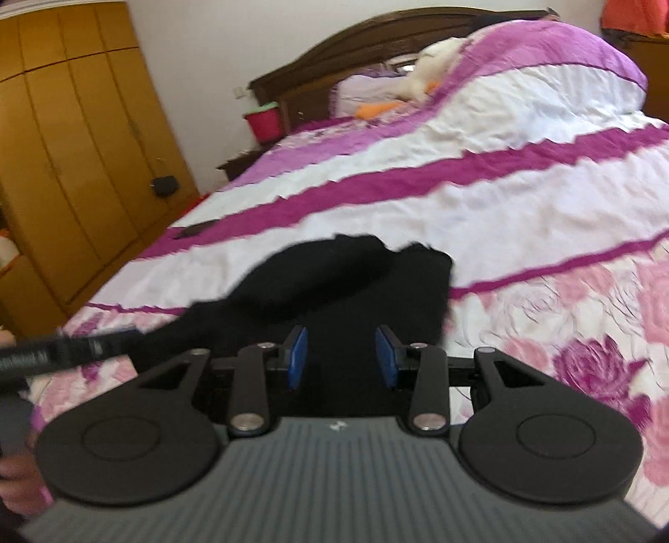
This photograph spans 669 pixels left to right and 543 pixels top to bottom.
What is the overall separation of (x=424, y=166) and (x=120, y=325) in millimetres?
647

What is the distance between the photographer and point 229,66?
6.321ft

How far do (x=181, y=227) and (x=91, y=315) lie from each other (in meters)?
0.429

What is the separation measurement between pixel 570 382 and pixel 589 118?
72.4 cm

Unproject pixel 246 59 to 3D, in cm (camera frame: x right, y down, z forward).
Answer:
(-69.6, -147.8, 188.0)

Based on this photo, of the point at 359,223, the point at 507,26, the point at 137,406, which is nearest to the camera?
the point at 137,406

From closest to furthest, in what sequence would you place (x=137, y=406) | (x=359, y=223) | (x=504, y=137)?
(x=137, y=406)
(x=359, y=223)
(x=504, y=137)

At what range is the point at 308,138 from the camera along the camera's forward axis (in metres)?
1.487

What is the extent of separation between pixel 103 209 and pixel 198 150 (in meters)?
1.026

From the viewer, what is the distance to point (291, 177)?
2.806ft

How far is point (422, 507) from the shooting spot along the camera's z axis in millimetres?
35

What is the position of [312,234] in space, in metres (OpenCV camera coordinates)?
(-0.040, -0.037, 0.448)

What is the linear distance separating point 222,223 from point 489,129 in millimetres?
660

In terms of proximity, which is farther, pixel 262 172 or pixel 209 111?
pixel 209 111

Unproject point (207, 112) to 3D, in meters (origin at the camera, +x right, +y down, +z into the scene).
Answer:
(-1.087, -1.211, 2.180)

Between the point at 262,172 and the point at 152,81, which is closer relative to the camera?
the point at 262,172

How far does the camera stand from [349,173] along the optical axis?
2.192 ft

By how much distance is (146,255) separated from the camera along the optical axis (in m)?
0.792

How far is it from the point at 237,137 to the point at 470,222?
2.338 m

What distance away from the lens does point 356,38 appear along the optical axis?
63.68 inches

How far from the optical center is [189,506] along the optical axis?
0.032 metres

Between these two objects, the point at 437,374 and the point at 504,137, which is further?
the point at 504,137

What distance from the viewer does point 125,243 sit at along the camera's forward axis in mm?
1836
